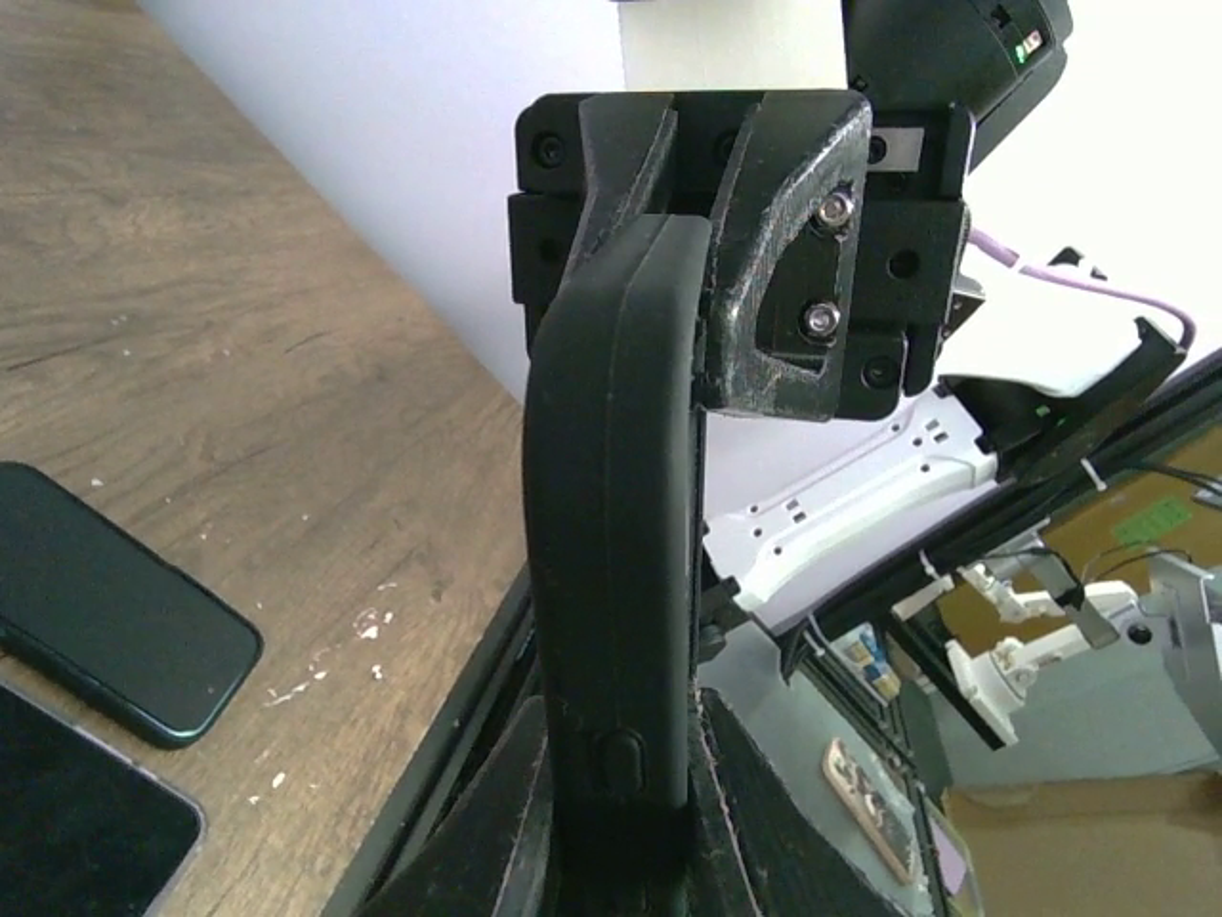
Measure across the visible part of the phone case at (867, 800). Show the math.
Physical size ≈ 15.5 cm
Endpoints: (829, 747), (914, 867)
Size in pixels = √((914 − 829)² + (867 − 747)²) = 147 px
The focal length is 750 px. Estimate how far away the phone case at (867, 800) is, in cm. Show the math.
Depth = focal length × physical size / size in pixels = 750 × 15.5 / 147 = 79.1 cm
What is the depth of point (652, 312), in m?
0.062
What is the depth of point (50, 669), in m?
0.314
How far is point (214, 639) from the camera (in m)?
0.370
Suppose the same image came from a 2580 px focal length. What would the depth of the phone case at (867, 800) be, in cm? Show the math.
Depth = focal length × physical size / size in pixels = 2580 × 15.5 / 147 = 272.0 cm
